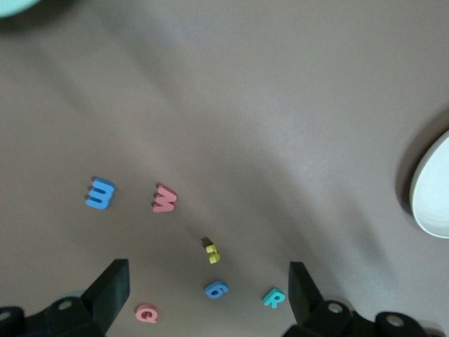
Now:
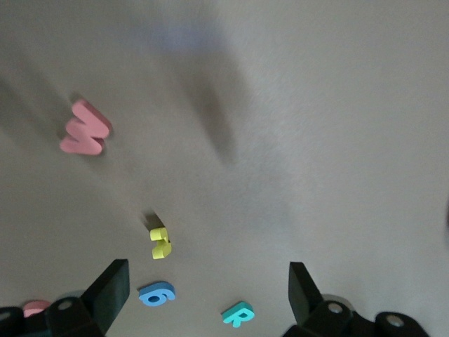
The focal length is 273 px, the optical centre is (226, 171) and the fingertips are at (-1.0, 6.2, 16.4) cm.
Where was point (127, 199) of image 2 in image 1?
[189, 231]
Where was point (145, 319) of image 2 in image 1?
[211, 307]
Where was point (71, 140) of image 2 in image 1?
[158, 206]
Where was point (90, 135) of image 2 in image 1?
[167, 201]
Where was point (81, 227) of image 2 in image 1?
[165, 252]
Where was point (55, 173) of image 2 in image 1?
[150, 224]
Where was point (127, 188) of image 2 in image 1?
[189, 225]
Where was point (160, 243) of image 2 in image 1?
[212, 254]
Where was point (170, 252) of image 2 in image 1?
[219, 259]
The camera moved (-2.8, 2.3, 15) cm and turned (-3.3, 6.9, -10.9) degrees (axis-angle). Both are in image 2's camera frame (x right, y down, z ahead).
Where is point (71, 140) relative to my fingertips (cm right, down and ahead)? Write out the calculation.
Match in image 1: (158, 206)
Lens distortion: small
Corrected for the turn = (158, 206) rotated by (3.3, -6.9, 10.9) degrees = (118, 174)
Shift in x = 118 - 71 = 47 px
Pixels from centre = 118 - 226 = -108 px
Depth = (focal length · move right - pixels from centre · move ahead) / shift = (273 · (-2.8) - (-108) · 15) / 47 = (-764.4 - (-1620)) / 47 = 855.6 / 47 = 18.2 cm
Right of the camera ≈ -10.5 cm
Down from the camera ≈ -2.1 cm
Offset = (right, down, depth) - fingertips = (-10.5, -2.1, 18.2) - (-1.0, 6.2, 16.4) = (-9.5, -8.3, 1.8) cm
Would closing now pinch that exact spot? no
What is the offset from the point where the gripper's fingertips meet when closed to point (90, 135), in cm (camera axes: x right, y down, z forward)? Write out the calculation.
Match in image 1: (167, 201)
Lens distortion: small
Corrected for the turn = (167, 201) rotated by (3.3, -6.9, 10.9) degrees = (129, 171)
Shift in x = 129 - 90 = 39 px
Pixels from centre = 129 - 226 = -97 px
Depth = (focal length · move right - pixels from centre · move ahead) / shift = (273 · (-2.8) - (-97) · 15) / 39 = (-764.4 - (-1455)) / 39 = 690.6 / 39 = 17.7 cm
Right of the camera = (x - centre x) · depth / focal length = (90 - 226) · 17.7 / 273 = -8.8 cm
Down from the camera = (y - centre y) · depth / focal length = (135 - 171) · 17.7 / 273 = -2.3 cm
Offset = (right, down, depth) - fingertips = (-8.8, -2.3, 17.7) - (-1.0, 6.2, 16.4) = (-7.8, -8.5, 1.3) cm
Would closing now pinch that exact spot? no
